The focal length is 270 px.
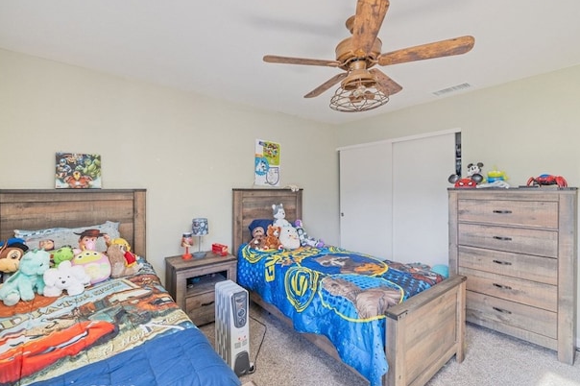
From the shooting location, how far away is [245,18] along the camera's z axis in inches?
65.2

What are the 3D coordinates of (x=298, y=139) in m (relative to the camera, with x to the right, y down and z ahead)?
(0.11, -0.77, 3.86)

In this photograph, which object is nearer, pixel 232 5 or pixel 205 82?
pixel 232 5

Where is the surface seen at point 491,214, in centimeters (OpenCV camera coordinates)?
(182, 20, 245)

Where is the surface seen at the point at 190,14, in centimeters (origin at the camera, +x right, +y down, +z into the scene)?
(-61, -109, 162)

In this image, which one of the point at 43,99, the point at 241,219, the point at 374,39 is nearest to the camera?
the point at 374,39

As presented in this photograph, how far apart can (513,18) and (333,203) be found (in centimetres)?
301

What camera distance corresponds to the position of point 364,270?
7.21 ft

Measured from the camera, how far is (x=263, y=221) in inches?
126

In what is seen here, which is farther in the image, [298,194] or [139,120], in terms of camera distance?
[298,194]

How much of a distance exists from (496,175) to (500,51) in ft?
3.64

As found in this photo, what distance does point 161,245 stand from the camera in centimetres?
268

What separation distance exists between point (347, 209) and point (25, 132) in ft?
12.3

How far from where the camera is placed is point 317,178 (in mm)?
4118

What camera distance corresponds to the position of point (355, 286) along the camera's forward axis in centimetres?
184

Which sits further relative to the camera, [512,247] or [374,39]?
[512,247]

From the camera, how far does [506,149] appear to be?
273 centimetres

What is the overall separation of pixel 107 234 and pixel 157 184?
2.14ft

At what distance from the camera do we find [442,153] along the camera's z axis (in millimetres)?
3198

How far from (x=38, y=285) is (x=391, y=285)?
230cm

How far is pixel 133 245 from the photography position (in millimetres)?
2475

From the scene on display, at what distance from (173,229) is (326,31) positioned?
229 cm

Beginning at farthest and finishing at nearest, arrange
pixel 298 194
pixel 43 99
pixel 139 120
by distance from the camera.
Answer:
pixel 298 194 → pixel 139 120 → pixel 43 99
